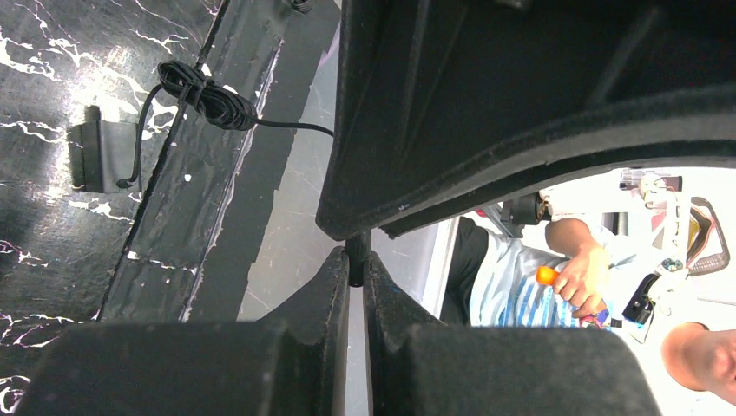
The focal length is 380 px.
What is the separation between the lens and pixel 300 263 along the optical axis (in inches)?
17.17

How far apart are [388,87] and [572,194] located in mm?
962

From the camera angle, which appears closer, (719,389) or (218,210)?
(218,210)

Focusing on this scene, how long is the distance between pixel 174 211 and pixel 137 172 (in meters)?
0.04

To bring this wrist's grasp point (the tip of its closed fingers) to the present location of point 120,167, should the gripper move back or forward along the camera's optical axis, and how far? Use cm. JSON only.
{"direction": "forward", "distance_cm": 13.2}

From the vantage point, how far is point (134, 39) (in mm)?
284

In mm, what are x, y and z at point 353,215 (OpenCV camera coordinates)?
(-2, 1, 109)

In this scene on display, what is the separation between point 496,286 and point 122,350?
3.363 ft

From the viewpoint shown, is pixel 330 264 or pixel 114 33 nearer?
pixel 330 264

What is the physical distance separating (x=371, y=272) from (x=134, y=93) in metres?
0.27

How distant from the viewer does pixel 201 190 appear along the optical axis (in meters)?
0.34

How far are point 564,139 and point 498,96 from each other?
0.063 ft

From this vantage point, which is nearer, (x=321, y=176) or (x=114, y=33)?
(x=114, y=33)

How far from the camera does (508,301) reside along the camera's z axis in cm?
97.0

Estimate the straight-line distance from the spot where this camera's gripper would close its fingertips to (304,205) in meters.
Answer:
0.29

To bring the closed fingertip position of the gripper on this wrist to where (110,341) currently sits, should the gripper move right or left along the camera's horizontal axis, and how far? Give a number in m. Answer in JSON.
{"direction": "left", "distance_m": 0.019}

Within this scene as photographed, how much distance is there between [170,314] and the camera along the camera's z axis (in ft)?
1.05

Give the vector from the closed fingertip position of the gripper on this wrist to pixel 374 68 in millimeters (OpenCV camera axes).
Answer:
(6, -56, -49)

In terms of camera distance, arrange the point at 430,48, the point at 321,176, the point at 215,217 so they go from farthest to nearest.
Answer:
the point at 321,176, the point at 215,217, the point at 430,48

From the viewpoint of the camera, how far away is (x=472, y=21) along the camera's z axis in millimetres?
81

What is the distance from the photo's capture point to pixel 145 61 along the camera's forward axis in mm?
291

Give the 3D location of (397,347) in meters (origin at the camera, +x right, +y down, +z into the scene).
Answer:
(0.004, 0.015, 0.040)

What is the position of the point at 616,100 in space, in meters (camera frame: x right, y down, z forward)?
(0.042, -0.018, 0.060)

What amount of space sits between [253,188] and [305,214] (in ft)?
0.26

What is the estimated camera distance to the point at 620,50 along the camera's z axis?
2.34 inches

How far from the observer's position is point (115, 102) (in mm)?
277

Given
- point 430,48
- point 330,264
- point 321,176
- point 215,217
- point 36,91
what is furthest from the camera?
point 321,176
